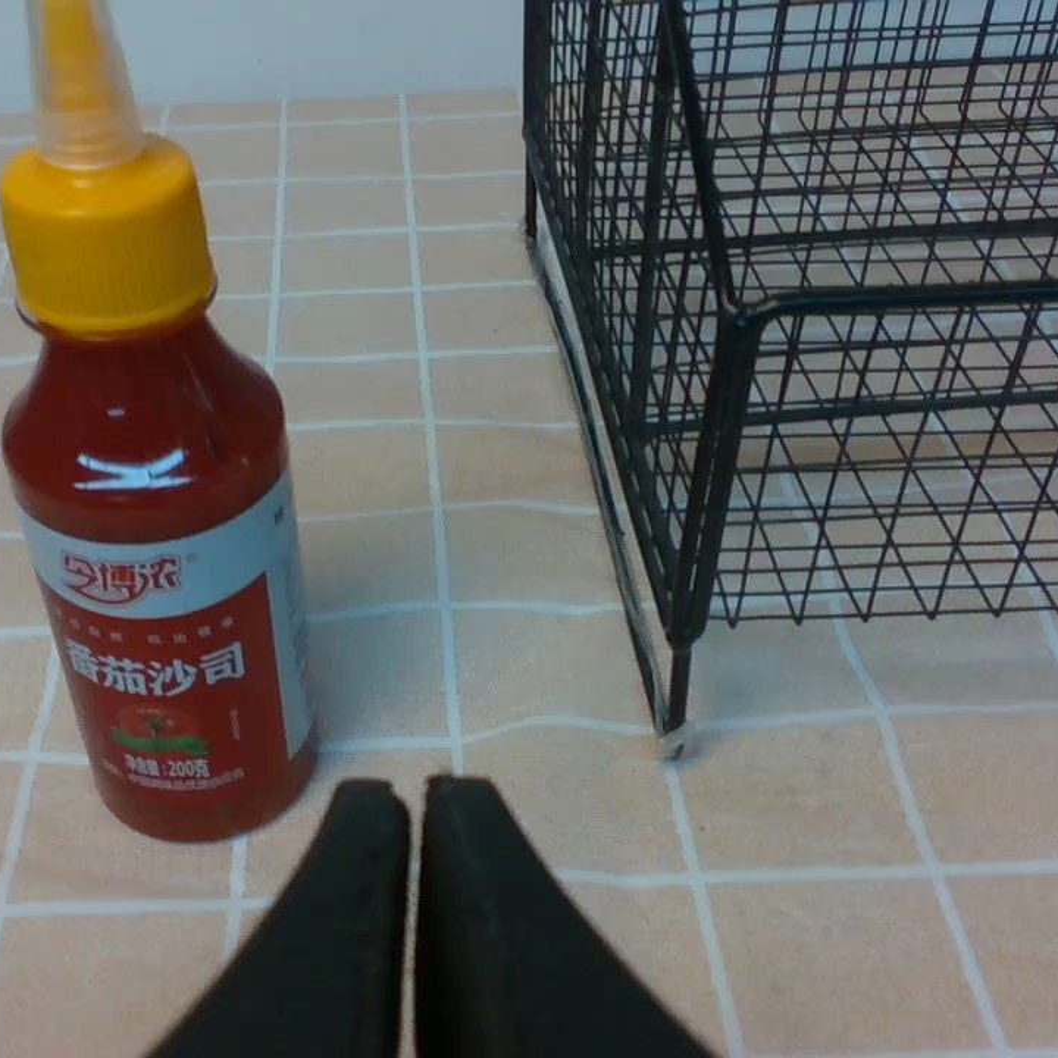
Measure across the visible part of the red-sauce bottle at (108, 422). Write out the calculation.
Real size ≈ 4.8 cm
Endpoints: (2, 433), (282, 405)
Size in the image = sqrt((282 - 2)^2 + (433 - 405)^2) = 281 px
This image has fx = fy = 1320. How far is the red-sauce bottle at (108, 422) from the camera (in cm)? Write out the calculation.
Distance = focal length * real size / size in the image = 1320 * 4.8 / 281 = 22.5 cm
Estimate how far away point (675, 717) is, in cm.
28.6
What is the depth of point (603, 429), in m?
0.379
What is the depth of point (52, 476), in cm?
21.9
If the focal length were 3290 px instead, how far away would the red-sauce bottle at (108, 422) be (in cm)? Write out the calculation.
Distance = focal length * real size / size in the image = 3290 * 4.8 / 281 = 56.2 cm
